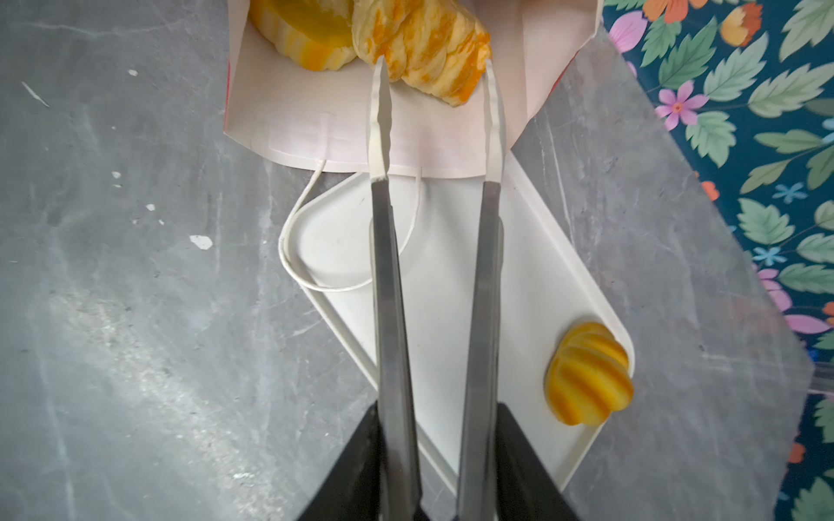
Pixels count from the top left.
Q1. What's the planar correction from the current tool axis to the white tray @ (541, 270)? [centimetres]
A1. 10.8 centimetres right, 6.0 centimetres down

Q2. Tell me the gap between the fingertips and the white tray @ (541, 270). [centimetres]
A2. 22.7 centimetres

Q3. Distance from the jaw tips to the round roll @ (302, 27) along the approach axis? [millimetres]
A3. 185 millimetres

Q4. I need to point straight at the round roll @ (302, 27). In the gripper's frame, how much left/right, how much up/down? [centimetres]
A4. 9.0 centimetres left, 12.7 centimetres up

